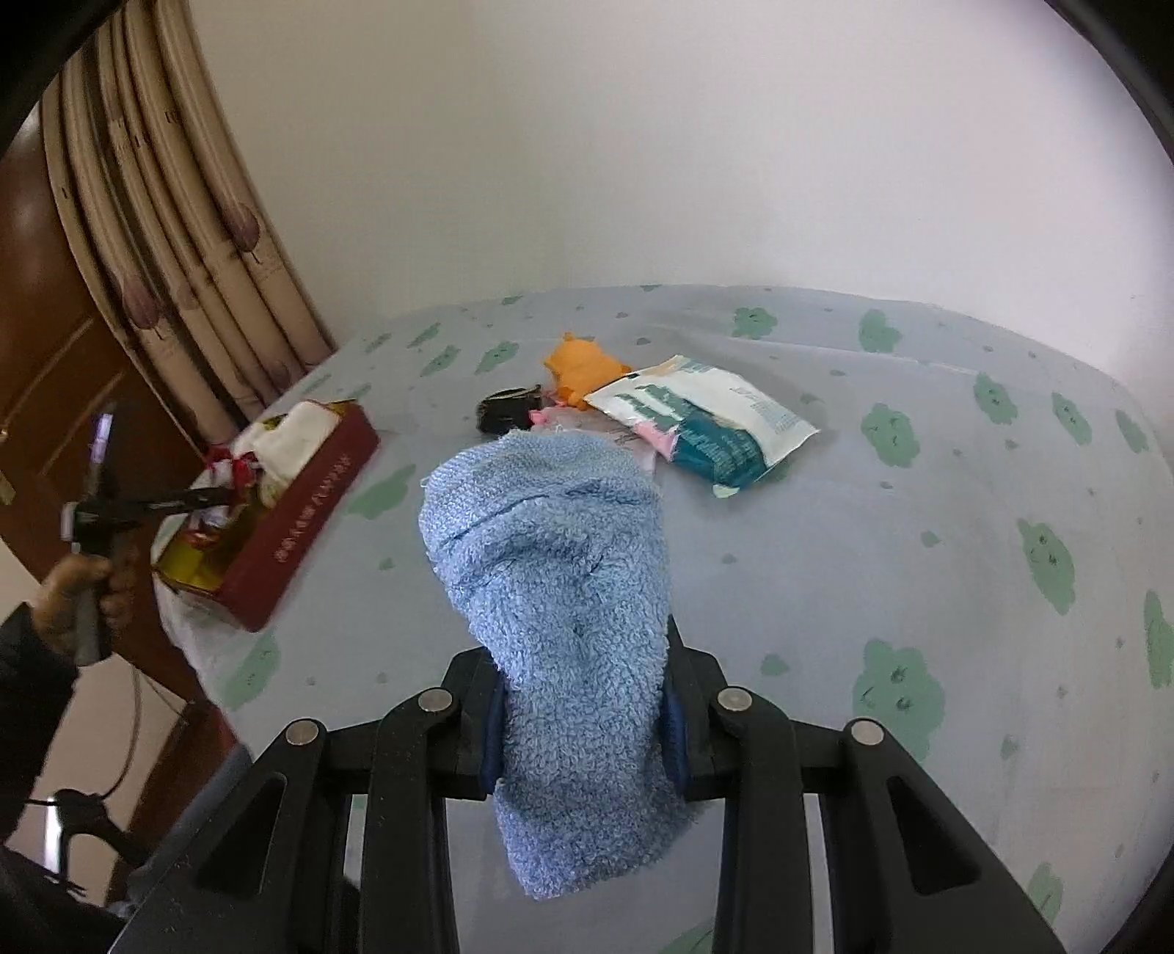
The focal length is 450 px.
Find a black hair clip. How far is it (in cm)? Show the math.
Position in the image: (507, 412)
Edges: (477, 417), (542, 404)
Apparent span = sqrt((542 - 477)^2 + (417 - 404)^2) = 66 px
Actual span: about 5.6 cm
Depth = focal length * actual span / apparent span = 450 * 5.6 / 66 = 38.2 cm
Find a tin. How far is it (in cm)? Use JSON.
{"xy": [309, 507], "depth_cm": 33.5}
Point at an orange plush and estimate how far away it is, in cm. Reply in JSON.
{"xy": [584, 364], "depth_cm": 35.2}
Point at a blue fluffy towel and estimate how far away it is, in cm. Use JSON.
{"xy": [558, 558], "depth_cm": 9.0}
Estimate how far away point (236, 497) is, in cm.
33.3
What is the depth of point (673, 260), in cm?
49.7
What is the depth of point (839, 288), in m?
0.418
